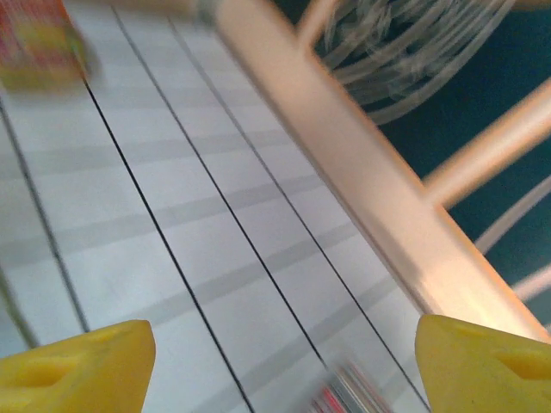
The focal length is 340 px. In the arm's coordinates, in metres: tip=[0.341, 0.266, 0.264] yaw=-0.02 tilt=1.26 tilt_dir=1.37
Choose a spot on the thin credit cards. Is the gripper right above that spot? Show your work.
Thin credit cards: at (345, 401)
Spot straight below the gripper: below the picture
Error right in the picture ≈ 0.193 m
Error up in the picture ≈ 0.051 m
Picture right, in the arm's axes = (cos(yaw), sin(yaw)) = (cos(-0.02), sin(-0.02)) = (1.000, -0.020)
Picture up, in the arm's axes = (-sin(yaw), cos(yaw)) = (0.020, 1.000)
Move = error right * picture right + error up * picture up = 0.193 * (1.000, -0.020) + 0.051 * (0.020, 1.000) = (0.194, 0.047) m
Target = tip + move = (0.341, 0.266) + (0.194, 0.047) = (0.535, 0.313) m
Distance to move = sqrt(0.194^2 + 0.047^2) = 0.200 m
Lined up (within 0.02 m)? 0.200 >= 0.02, so no
